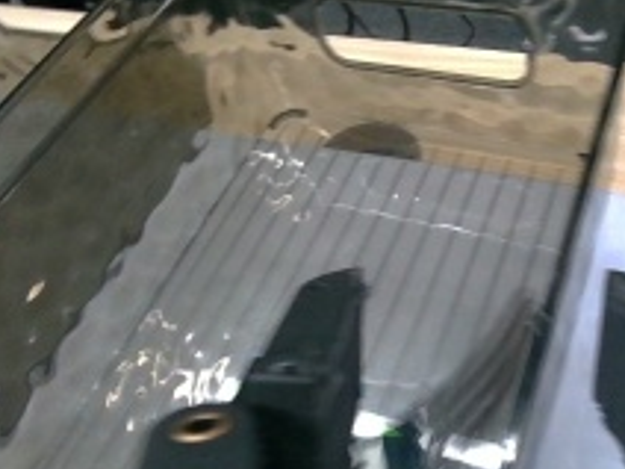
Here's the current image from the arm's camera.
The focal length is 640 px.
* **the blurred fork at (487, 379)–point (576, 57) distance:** 11.0 centimeters
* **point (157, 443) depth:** 6.8 centimeters
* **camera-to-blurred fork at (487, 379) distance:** 19.4 centimeters
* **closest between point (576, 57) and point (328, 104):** point (576, 57)
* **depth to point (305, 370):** 7.4 centimeters
